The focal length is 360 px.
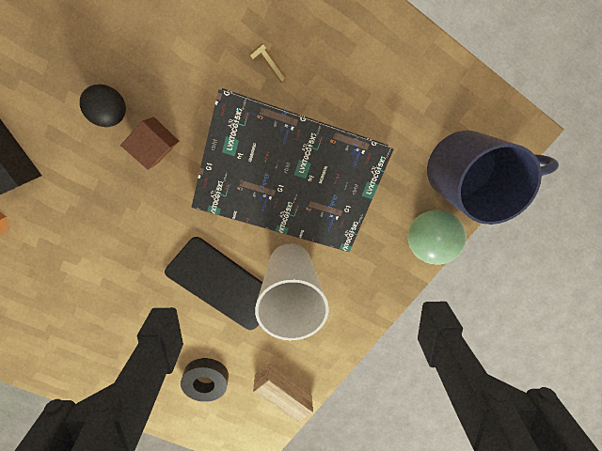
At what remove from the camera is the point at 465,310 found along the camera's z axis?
1.506m

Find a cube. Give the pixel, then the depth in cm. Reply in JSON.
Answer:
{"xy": [150, 143], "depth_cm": 38.1}

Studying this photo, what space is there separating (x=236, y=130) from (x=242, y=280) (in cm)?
20.0

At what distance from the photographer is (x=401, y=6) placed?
37.4 cm

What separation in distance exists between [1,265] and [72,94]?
9.92 inches

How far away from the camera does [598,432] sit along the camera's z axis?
6.062ft

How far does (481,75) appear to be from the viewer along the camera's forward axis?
404 millimetres

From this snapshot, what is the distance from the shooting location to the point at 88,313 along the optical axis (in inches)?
19.86

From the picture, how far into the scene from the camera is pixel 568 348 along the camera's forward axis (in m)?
1.613

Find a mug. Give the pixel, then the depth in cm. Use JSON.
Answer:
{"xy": [488, 178], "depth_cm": 44.7}

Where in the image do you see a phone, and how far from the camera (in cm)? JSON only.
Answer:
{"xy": [216, 281], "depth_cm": 48.4}

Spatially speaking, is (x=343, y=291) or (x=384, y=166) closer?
(x=384, y=166)

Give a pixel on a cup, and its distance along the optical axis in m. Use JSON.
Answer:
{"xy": [292, 300], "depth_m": 0.455}

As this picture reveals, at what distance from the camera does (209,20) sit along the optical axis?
371 millimetres

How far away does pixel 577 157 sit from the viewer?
1.266 metres

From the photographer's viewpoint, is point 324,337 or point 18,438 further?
point 18,438

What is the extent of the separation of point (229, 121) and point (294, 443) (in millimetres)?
1832

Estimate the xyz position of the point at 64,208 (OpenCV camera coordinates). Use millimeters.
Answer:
(-290, -21, 443)

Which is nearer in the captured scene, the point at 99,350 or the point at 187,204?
the point at 187,204

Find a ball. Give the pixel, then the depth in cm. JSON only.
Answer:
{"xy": [436, 237], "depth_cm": 41.2}

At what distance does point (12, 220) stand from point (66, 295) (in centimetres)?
11.7

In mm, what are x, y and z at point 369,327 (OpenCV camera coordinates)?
(101, 151, 535)

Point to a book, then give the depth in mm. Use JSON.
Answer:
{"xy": [288, 172], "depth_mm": 413}
